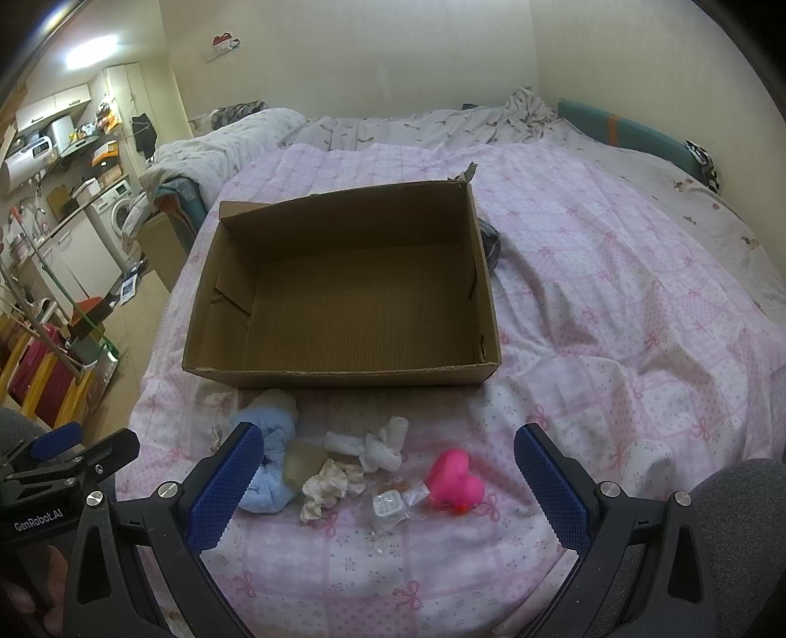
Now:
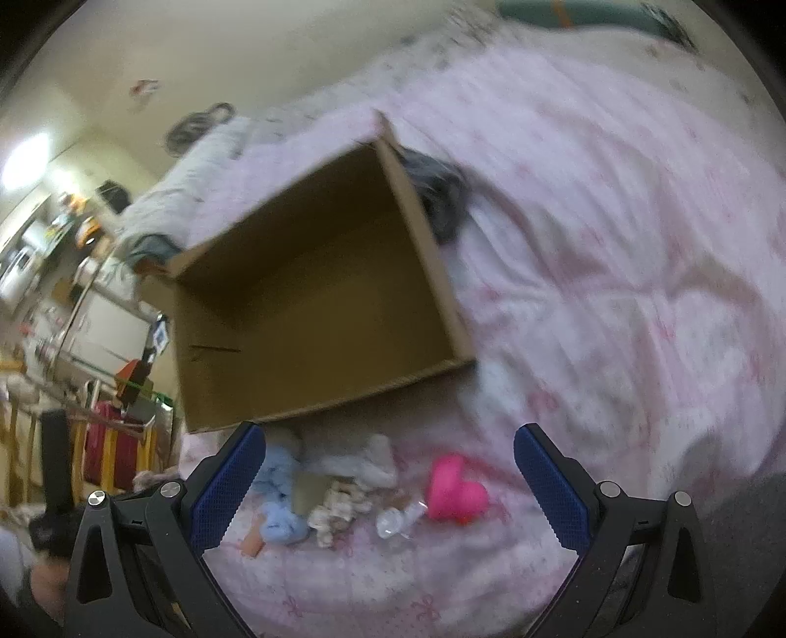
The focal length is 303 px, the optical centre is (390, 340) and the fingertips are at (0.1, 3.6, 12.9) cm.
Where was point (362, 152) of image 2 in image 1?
[450, 186]
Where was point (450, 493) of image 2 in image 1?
[462, 478]
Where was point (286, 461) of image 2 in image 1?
[287, 424]
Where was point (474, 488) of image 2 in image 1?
[476, 481]
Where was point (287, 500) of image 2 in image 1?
[273, 467]
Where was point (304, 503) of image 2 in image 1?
[299, 470]
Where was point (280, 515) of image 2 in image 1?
[263, 479]
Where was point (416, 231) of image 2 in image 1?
[477, 263]
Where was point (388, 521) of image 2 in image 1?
[390, 500]
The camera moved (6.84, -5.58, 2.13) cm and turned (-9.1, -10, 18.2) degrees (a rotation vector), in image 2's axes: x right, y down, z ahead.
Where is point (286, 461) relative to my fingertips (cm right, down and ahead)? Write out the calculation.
In image 1: (287, 424)
Lens distortion: too large to triangulate
Depth by eye: about 24.1 cm
Right of the camera: about -9.3 cm
Down from the camera: about 10.7 cm
Offset = (right, down, depth) - fingertips = (-9.3, 10.7, 24.1) - (0.1, 3.6, 12.9) = (-9.4, 7.1, 11.2) cm
Would closing now pinch that exact spot? no
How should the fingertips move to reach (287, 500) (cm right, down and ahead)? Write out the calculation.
In image 1: (273, 467)
Lens distortion: too large to triangulate
Depth by eye: about 23.9 cm
Right of the camera: about -9.6 cm
Down from the camera: about 14.8 cm
Offset = (right, down, depth) - fingertips = (-9.6, 14.8, 23.9) - (0.1, 3.6, 12.9) = (-9.7, 11.2, 11.0) cm
Would closing now pinch that exact spot? no
